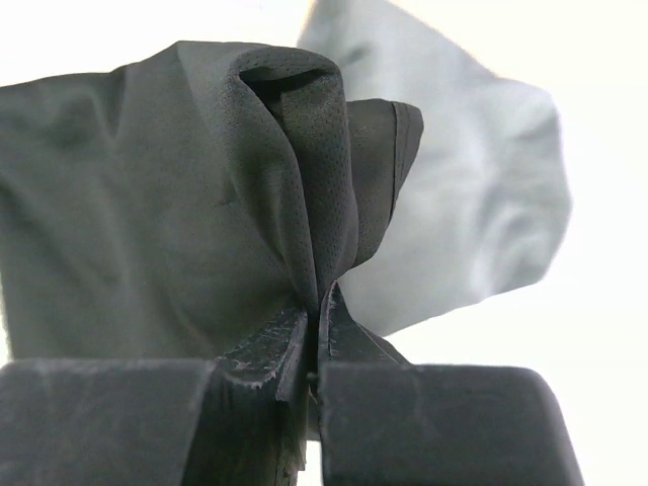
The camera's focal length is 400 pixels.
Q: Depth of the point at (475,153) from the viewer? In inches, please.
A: approximately 10.8 in
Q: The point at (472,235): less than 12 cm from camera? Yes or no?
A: no
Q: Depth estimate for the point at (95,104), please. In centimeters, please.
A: approximately 20.4 cm
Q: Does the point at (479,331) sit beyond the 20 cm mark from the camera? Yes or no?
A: yes
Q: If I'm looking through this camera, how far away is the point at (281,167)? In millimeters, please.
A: approximately 112 mm
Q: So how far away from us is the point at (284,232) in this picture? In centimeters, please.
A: approximately 11.4 cm
